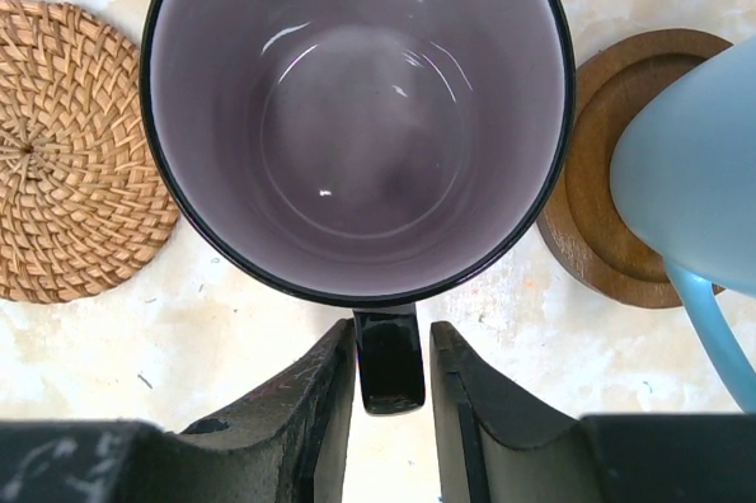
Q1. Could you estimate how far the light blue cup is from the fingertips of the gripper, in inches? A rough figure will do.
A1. Approximately 4 inches.

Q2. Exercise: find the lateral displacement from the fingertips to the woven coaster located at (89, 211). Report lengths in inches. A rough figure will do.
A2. Approximately 4 inches left.

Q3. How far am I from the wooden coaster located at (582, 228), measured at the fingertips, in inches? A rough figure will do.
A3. 4 inches from the fingertips.

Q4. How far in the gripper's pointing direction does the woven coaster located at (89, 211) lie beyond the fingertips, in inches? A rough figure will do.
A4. It's 2 inches.

